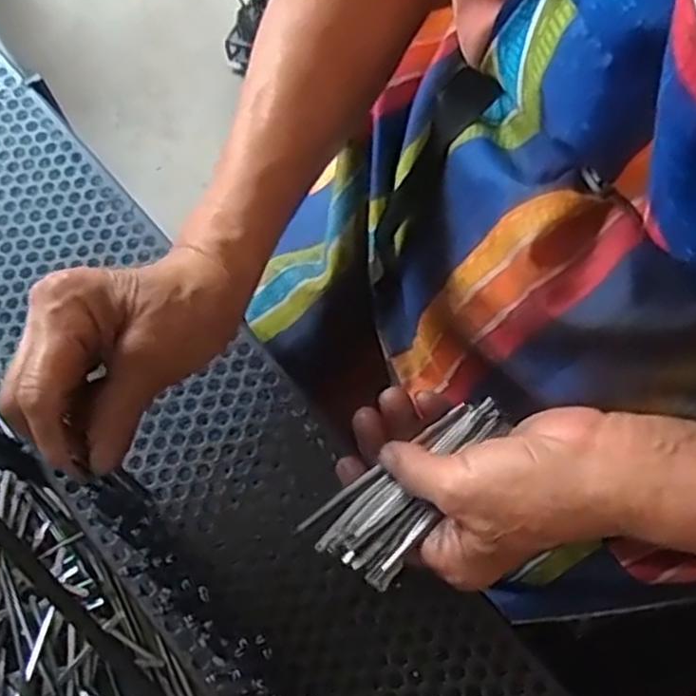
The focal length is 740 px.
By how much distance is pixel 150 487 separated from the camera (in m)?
0.399

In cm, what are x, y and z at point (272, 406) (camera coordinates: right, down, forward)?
(-4.4, 3.5, 41.5)

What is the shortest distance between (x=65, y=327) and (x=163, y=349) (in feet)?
0.135

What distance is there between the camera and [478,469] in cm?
31.2

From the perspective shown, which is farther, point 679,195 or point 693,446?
point 693,446

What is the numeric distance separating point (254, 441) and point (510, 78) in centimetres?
22.1

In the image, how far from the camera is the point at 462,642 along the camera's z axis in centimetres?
36.9

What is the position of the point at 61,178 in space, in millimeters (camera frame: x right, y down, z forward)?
(-187, -108, 478)

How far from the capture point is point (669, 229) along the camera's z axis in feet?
0.756

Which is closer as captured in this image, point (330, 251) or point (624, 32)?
point (624, 32)

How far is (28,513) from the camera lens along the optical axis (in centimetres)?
44.9

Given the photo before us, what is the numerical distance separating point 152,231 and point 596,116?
0.285 metres

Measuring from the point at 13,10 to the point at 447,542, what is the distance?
1342mm

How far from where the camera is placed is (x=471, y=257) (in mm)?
369

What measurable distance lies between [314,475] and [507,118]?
0.676ft

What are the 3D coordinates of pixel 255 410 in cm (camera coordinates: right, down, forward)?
(-5.3, 3.7, 41.5)

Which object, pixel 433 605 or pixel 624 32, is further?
pixel 433 605

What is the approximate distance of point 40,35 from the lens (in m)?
1.278

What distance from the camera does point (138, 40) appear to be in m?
1.303

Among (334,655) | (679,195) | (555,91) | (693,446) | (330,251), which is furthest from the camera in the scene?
(330,251)

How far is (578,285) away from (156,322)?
7.16 inches

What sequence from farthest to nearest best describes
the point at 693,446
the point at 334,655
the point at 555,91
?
the point at 334,655, the point at 693,446, the point at 555,91

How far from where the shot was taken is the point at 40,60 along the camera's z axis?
1.246m
